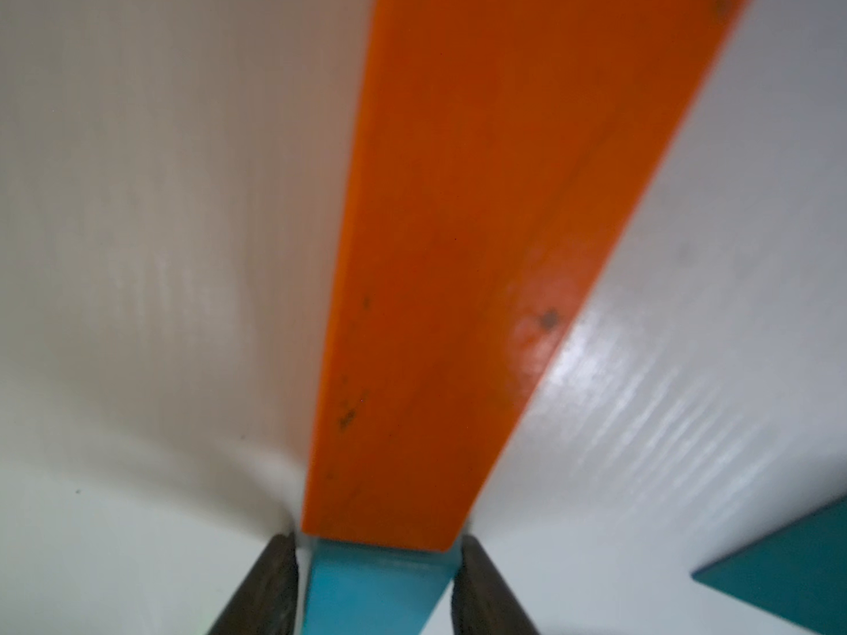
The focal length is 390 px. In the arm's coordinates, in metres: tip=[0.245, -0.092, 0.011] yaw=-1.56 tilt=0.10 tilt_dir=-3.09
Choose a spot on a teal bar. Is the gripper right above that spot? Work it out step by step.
Teal bar: pixel (361, 614)
Spot straight below the gripper: (374, 554)
Offset right in the picture ≈ -0.003 m
Offset up in the picture ≈ -0.002 m
Picture right, in the arm's axes = (cos(yaw), sin(yaw)) = (cos(-1.56), sin(-1.56)) = (0.011, -1.000)
Picture up, in the arm's axes = (-sin(yaw), cos(yaw)) = (1.000, 0.011)
Move = offset right × picture right + offset up × picture up = -0.003 × (0.011, -1.000) + (-0.002) × (1.000, 0.011) = (-0.002, 0.003) m
New position = tip + move = (0.245, -0.092) + (-0.002, 0.003) = (0.243, -0.089) m
Length of the move = √((-0.002)² + 0.003²) = 0.004 m
Lined up (within 0.02 m)? 0.004 < 0.02, so yes
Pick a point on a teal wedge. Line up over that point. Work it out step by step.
Teal wedge: pixel (828, 567)
Spot straight below the gripper: (374, 554)
Offset right in the picture ≈ 0.097 m
Offset up in the picture ≈ 0.010 m (as if seen from straight overhead; perspective puts the point's pixel below the landing spot)
Picture right, in the arm's axes = (cos(yaw), sin(yaw)) = (cos(-1.56), sin(-1.56)) = (0.011, -1.000)
Picture up, in the arm's axes = (-sin(yaw), cos(yaw)) = (1.000, 0.011)
Move = offset right × picture right + offset up × picture up = 0.097 × (0.011, -1.000) + 0.010 × (1.000, 0.011) = (0.011, -0.097) m
New position = tip + move = (0.245, -0.092) + (0.011, -0.097) = (0.256, -0.189) m
Length of the move = √(0.011² + (-0.097)²) = 0.098 m
Lined up already (within 0.02 m)? 0.098 ≥ 0.02, so no
